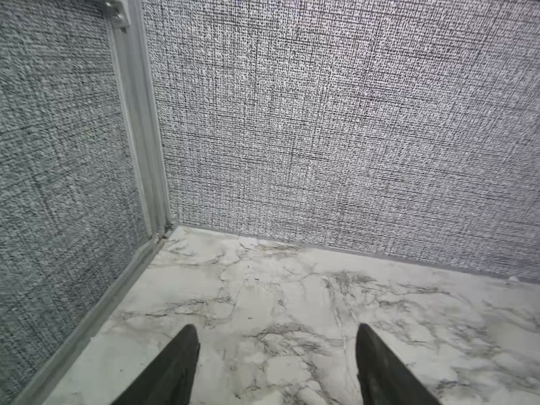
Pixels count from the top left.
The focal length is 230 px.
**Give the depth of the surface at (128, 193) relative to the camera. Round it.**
about 46 centimetres

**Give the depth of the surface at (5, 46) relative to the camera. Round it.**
about 24 centimetres

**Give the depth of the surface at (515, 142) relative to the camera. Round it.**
about 41 centimetres

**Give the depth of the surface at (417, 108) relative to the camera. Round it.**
about 40 centimetres

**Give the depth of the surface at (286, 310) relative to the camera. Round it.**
about 37 centimetres

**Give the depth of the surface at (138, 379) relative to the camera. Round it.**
about 6 centimetres

